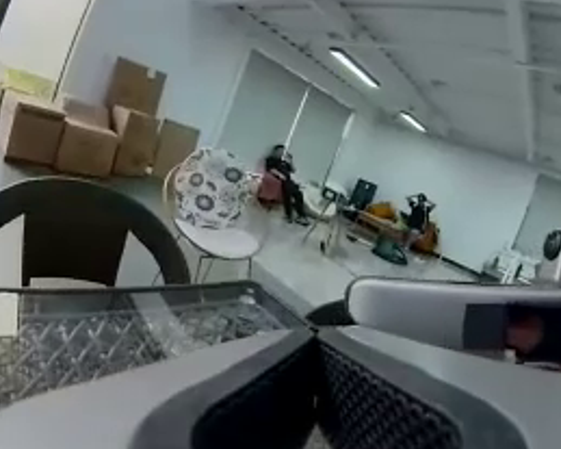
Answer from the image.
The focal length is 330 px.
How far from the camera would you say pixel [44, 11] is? Looks like 2.43 metres.
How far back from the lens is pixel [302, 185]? Maybe 5.23 metres.
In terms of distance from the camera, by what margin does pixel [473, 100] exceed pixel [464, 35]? 1.23 metres behind.
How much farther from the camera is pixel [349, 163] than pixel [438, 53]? Roughly 3.51 metres farther from the camera.
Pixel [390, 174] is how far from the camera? It's 5.84 metres away.
